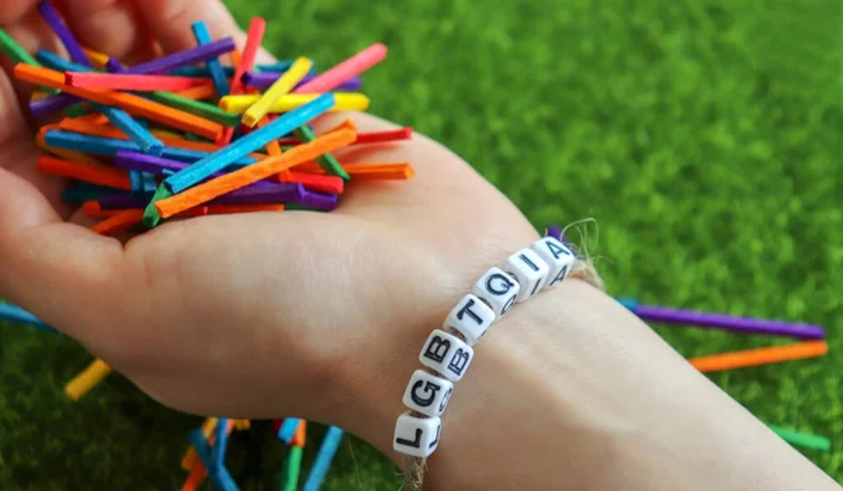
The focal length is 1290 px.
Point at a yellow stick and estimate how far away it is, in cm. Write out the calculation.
Position in the image: (295, 101)
Edges: (219, 103), (368, 101)
Size in the image = √((368 − 219)² + (103 − 101)²) = 149 px
True size ≈ 3.2 cm
Depth = focal length × true size ÷ size in the image = 1290 × 3.2 ÷ 149 = 27.7 cm
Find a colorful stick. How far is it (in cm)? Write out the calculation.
Position in the image: (724, 321)
Edges: (621, 303), (824, 335)
Size in the image = √((824 − 621)² + (335 − 303)²) = 206 px
True size ≈ 4.9 cm
Depth = focal length × true size ÷ size in the image = 1290 × 4.9 ÷ 206 = 30.7 cm
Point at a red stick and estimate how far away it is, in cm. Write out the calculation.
Position in the image: (131, 80)
Edges: (65, 79), (210, 83)
Size in the image = √((210 − 65)² + (83 − 79)²) = 145 px
True size ≈ 3.0 cm
Depth = focal length × true size ÷ size in the image = 1290 × 3.0 ÷ 145 = 26.7 cm
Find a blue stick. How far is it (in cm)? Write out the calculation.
Position in the image: (122, 144)
Edges: (44, 138), (252, 161)
Size in the image = √((252 − 44)² + (161 − 138)²) = 209 px
True size ≈ 4.3 cm
Depth = focal length × true size ÷ size in the image = 1290 × 4.3 ÷ 209 = 26.5 cm
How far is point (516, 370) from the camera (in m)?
0.237
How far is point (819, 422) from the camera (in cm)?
29.6
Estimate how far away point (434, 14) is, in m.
0.377
